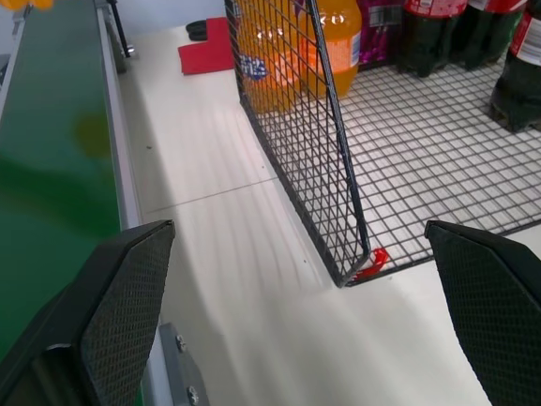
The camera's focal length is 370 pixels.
Operator: Is it point [232, 285] or point [495, 334] that's closer to the camera?
Robot: point [495, 334]
Operator: depth of point [187, 167]
Measure in inches. Number only.
Robot: 14.2
Operator: Could you work out the distance between point [291, 232] and point [232, 285] (inches)? Number only.
Robot: 2.5
Operator: Which is the more distant of point [52, 308] and point [291, 232]?
Robot: point [291, 232]
Operator: Tell me how far into the scene point [410, 196] sits, measured from the camera. Measure in inches. Number only.
Robot: 12.3
Operator: Along the viewing direction, how far away is point [518, 164] (inches)? Number only.
Robot: 13.0
Operator: In the actual world, point [410, 196] is how far from point [495, 334] (inches)? Number only.
Robot: 9.9
